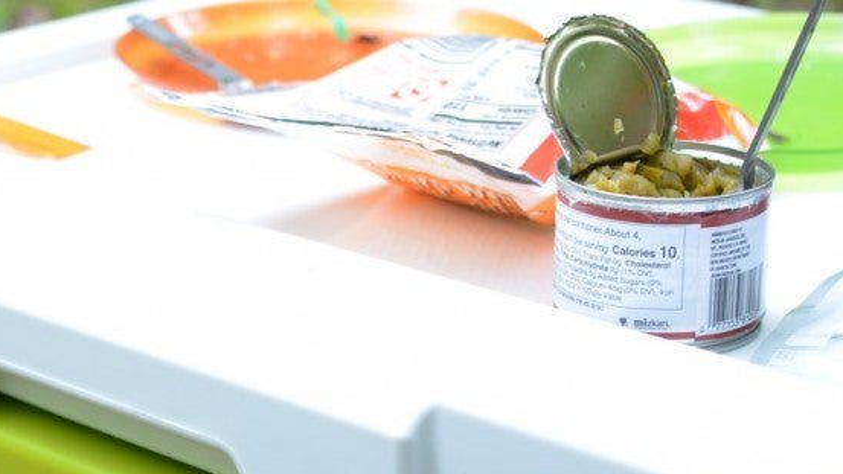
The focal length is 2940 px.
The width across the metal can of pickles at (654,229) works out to 6.8 cm.
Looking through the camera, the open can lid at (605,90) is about 95.2 cm away.
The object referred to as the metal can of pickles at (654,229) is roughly 11.0 cm long.
